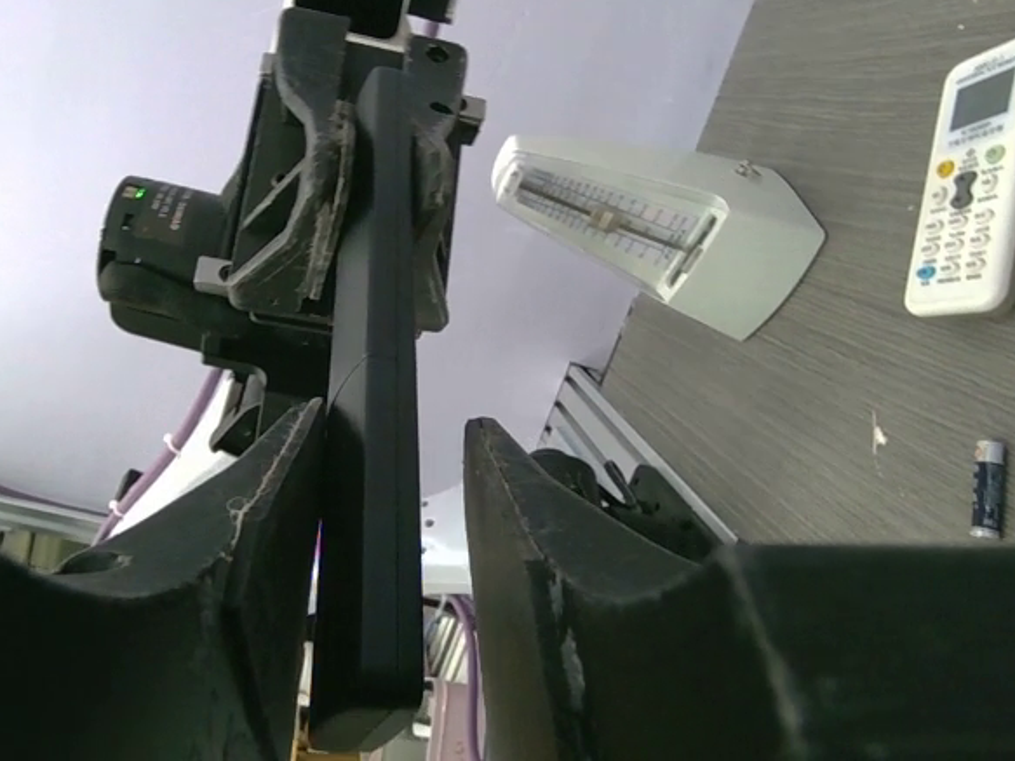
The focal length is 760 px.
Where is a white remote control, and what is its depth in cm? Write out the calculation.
Position in the image: (970, 246)
Edges: (957, 313), (1005, 44)
Size in the image = sqrt((1005 - 957)^2 + (313 - 44)^2) = 273 px
True size ≈ 13.0 cm
Distance = focal length * true size / size in the image = 760 * 13.0 / 273 = 36.2 cm
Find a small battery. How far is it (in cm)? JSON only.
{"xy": [991, 474], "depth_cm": 32.0}
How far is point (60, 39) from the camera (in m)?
0.641
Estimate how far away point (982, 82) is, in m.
0.355
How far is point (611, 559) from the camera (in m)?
0.076
